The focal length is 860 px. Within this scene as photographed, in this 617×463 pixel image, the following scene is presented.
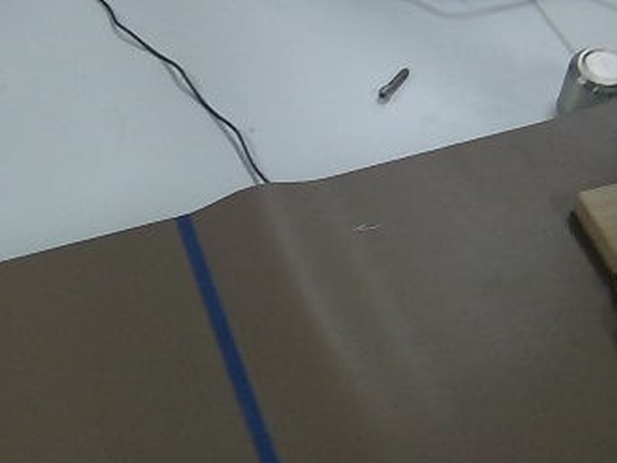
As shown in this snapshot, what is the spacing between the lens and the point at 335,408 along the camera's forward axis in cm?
49.4

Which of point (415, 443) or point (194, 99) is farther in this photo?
point (194, 99)

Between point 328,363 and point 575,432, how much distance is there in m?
0.142

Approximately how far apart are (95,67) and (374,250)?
1.225ft

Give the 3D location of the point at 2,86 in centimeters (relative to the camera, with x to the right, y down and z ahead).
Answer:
(-27.8, -13.2, 77.4)

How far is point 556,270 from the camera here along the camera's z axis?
551 mm

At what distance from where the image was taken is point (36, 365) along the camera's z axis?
1.652ft

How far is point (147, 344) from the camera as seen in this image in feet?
1.687

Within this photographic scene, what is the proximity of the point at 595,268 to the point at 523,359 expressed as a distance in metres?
0.084

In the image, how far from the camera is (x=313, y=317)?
0.525 m

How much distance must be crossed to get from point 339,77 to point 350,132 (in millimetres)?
68

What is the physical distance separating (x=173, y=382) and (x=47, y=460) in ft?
0.268

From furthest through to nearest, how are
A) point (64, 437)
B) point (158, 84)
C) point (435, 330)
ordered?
point (158, 84)
point (435, 330)
point (64, 437)

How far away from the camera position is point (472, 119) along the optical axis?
76.4cm

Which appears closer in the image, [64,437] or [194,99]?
[64,437]

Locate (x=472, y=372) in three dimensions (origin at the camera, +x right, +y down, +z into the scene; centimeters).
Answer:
(9.6, 8.2, 51.0)

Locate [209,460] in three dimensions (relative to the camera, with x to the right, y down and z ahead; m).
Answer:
(-0.055, 0.126, 0.475)

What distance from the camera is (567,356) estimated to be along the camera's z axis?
0.518 metres

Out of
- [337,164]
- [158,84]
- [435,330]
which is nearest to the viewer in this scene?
[435,330]

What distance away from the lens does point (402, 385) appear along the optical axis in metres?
0.504

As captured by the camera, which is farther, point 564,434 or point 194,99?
point 194,99

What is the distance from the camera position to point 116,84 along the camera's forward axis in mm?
780

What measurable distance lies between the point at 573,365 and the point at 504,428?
60mm
